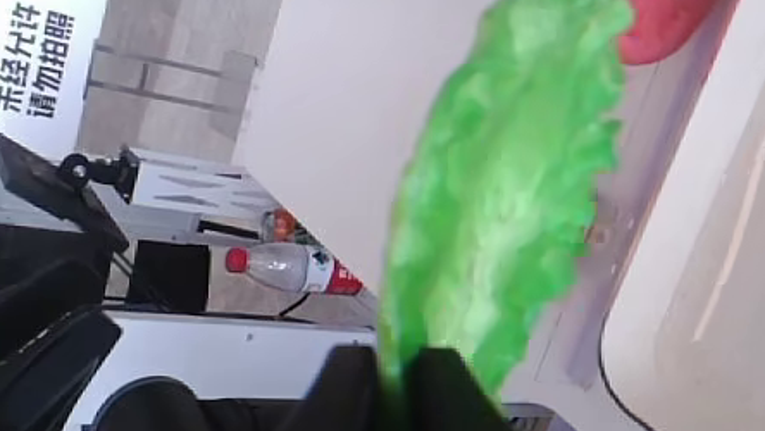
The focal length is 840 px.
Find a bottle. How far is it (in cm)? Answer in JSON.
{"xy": [290, 266], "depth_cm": 128.2}
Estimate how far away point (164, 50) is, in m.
3.616
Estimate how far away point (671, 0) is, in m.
0.348
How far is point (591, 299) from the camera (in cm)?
40.4
